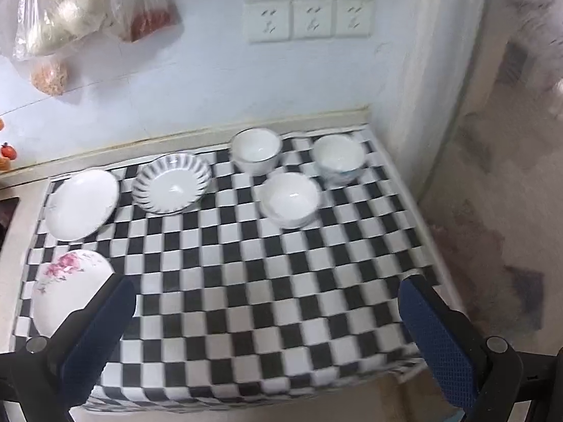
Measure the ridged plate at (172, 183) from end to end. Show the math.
Real span ≈ 18.7 cm
Edges: (132, 197), (210, 171)
Span in pixels = sqrt((210 - 132)^2 + (197 - 171)^2) = 82 px
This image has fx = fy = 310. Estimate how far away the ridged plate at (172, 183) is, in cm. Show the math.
Distance = focal length * real span / span in pixels = 310 * 18.7 / 82 = 70.7 cm
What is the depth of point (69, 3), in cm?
35.3
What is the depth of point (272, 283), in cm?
51.8
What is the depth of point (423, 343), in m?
0.087
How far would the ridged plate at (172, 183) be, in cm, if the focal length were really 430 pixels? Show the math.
Distance = focal length * real span / span in pixels = 430 * 18.7 / 82 = 98.1 cm
